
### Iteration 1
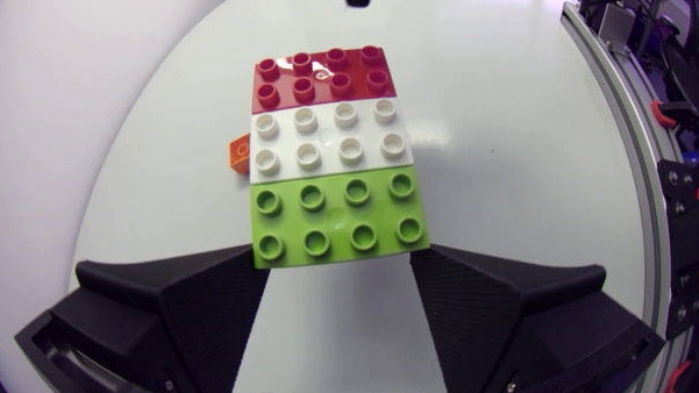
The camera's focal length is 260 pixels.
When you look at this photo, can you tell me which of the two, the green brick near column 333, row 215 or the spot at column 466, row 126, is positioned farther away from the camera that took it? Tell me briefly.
It would be the spot at column 466, row 126.

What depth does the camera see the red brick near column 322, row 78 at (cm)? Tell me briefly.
Roughly 11.4 centimeters from the viewpoint.

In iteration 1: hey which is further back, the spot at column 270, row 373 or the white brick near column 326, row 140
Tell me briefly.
It would be the spot at column 270, row 373.

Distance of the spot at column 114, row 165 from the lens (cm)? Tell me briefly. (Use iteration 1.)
Its depth is about 36.2 centimeters.


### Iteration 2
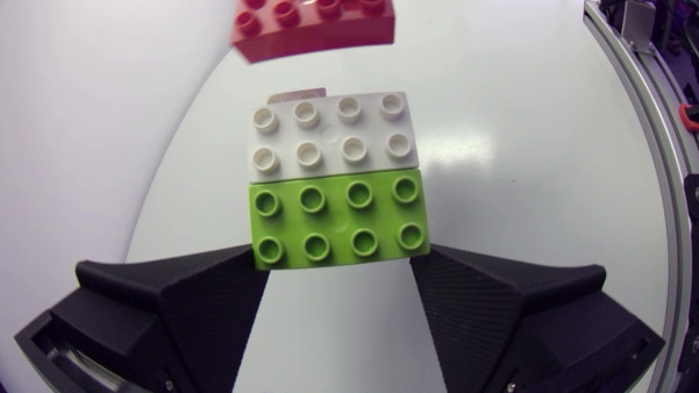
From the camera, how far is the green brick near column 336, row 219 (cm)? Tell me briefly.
That's 9.7 centimeters.

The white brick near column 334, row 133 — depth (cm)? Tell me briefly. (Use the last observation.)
It's 10.2 centimeters away.


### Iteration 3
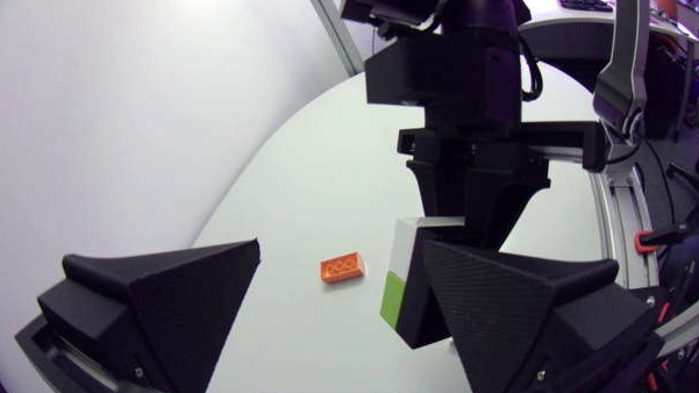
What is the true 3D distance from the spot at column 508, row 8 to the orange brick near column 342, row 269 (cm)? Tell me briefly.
approx 37.0 centimeters

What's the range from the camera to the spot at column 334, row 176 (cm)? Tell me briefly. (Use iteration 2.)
It's roughly 10.0 centimeters from the lens.

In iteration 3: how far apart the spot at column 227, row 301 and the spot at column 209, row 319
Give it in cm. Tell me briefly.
About 1.2 centimeters, straight-line.


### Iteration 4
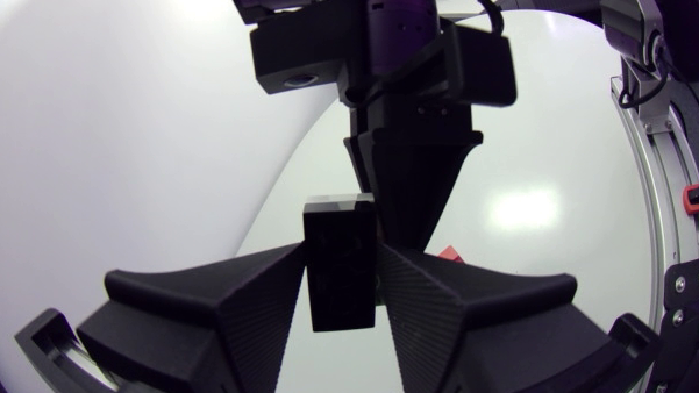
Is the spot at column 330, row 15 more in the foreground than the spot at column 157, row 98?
yes

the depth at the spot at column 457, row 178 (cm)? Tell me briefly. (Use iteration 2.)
21.4 centimeters from the camera.

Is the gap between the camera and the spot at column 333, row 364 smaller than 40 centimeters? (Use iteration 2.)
yes


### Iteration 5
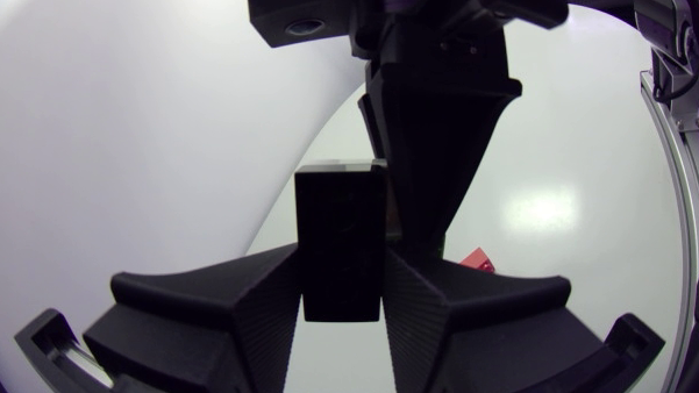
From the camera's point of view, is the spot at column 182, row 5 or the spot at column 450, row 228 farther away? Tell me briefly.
The spot at column 182, row 5 is further away.

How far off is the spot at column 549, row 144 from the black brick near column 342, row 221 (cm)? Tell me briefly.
roughly 33.2 centimeters

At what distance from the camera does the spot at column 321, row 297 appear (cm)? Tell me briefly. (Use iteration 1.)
18.9 centimeters from the camera.

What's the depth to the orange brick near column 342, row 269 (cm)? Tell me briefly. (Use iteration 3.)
Maybe 38.5 centimeters.

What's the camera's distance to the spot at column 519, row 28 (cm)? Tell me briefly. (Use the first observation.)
24.7 centimeters or so.

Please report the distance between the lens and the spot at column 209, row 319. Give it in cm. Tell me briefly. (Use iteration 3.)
The spot at column 209, row 319 sits about 6.9 centimeters away.

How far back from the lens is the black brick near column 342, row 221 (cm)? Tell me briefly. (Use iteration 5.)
Around 8.9 centimeters.

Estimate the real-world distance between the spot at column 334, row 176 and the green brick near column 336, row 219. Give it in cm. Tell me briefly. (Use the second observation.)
Approximately 1.6 centimeters.

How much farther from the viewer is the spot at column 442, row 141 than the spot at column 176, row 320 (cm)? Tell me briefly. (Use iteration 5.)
Depth difference is 5.6 centimeters.

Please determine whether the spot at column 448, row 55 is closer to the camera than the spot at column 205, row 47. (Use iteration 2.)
yes

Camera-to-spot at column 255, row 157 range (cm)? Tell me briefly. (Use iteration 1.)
I'd estimate 10.0 centimeters.

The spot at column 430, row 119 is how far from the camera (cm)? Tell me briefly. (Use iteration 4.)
That's 9.4 centimeters.

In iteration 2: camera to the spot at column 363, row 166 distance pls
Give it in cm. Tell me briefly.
It's 9.9 centimeters away.

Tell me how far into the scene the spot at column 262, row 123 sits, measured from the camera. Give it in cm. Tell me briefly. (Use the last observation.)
The spot at column 262, row 123 sits about 74.9 centimeters away.

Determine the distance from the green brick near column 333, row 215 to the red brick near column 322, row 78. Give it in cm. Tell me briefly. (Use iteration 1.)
The distance is about 6.4 centimeters.

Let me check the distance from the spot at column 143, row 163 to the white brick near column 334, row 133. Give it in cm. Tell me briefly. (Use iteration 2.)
About 63.4 centimeters apart.

